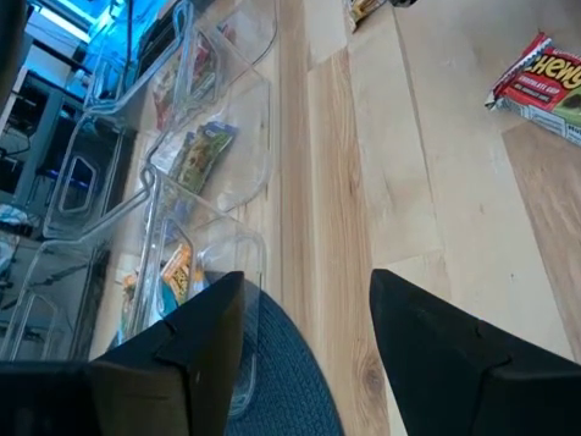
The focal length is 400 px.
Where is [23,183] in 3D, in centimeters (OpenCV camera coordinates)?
(-220.8, -28.3, 315.7)

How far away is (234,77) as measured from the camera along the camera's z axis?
461 mm

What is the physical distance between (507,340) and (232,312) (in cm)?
5.2

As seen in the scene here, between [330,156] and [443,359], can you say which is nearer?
[443,359]

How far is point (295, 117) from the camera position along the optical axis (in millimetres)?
354

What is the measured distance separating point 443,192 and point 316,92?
16.3cm

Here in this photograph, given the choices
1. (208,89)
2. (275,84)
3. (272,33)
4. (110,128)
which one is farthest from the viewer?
(110,128)

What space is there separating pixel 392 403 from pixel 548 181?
0.445 feet

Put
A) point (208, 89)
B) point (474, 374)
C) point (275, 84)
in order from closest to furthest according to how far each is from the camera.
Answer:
point (474, 374), point (275, 84), point (208, 89)

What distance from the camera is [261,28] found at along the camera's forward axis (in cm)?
45.8

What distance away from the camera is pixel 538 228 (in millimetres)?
190

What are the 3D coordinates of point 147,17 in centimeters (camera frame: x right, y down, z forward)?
(-28.0, -39.0, 75.8)

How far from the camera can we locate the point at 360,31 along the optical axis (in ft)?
1.099

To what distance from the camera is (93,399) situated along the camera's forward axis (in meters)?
0.034

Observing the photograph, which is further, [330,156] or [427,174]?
[330,156]

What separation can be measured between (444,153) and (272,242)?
14.3cm

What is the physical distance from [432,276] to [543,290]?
0.052 meters

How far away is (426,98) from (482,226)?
10.0 centimetres

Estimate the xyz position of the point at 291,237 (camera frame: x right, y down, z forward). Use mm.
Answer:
(0, 15, 303)

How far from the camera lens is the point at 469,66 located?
0.250 metres

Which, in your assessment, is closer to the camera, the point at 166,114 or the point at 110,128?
the point at 166,114

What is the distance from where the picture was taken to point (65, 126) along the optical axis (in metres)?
3.438

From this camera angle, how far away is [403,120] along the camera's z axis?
27.0 centimetres
